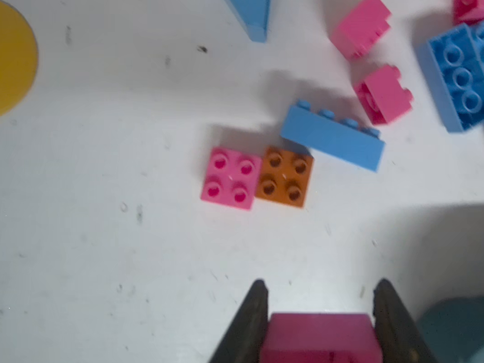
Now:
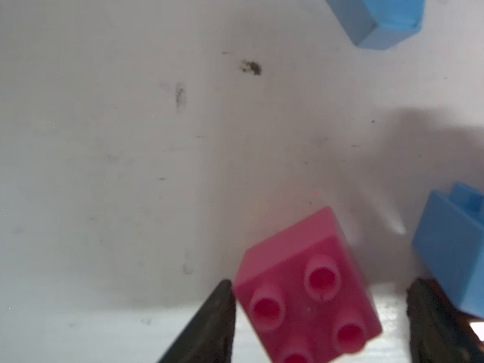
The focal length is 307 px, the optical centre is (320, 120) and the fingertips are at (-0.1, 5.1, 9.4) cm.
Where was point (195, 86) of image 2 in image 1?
[175, 57]
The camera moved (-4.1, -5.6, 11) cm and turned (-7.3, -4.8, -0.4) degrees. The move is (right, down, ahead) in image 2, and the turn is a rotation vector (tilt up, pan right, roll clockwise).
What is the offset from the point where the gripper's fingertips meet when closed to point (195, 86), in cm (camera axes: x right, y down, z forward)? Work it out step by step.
Same point in image 1: (175, 57)
Lens distortion: small, but non-square pixels can throw off triangulation
Depth ≈ 9.6 cm
Right of the camera = (x − centre x) × depth ÷ focal length = (195 − 320) × 9.6 ÷ 307 = -3.9 cm
Down from the camera = (y − centre y) × depth ÷ focal length = (86 − 120) × 9.6 ÷ 307 = -1.1 cm
Offset = (right, down, depth) − fingertips = (-3.9, -1.1, 9.6) − (-0.1, 5.1, 9.4) = (-3.8, -6.2, 0.2) cm
Would closing now pinch that exact spot? no
